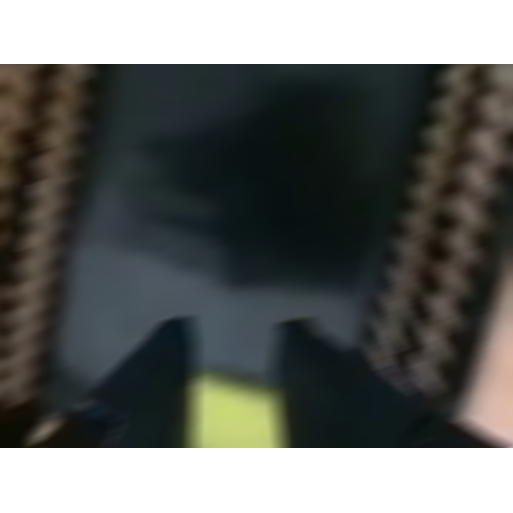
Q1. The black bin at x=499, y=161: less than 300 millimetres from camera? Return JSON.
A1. {"result": true}

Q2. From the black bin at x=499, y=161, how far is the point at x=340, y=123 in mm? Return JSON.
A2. {"result_mm": 52}

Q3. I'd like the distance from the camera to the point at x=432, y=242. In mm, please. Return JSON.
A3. {"result_mm": 166}

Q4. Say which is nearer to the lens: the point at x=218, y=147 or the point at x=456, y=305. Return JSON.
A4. {"result": "point at x=456, y=305"}

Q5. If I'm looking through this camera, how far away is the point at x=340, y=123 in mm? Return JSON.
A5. {"result_mm": 182}

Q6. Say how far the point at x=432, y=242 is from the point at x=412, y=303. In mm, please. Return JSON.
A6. {"result_mm": 16}

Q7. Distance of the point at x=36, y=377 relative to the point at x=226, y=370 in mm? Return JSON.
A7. {"result_mm": 54}

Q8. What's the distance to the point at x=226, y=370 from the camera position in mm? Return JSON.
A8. {"result_mm": 194}

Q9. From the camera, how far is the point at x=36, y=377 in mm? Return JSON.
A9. {"result_mm": 189}

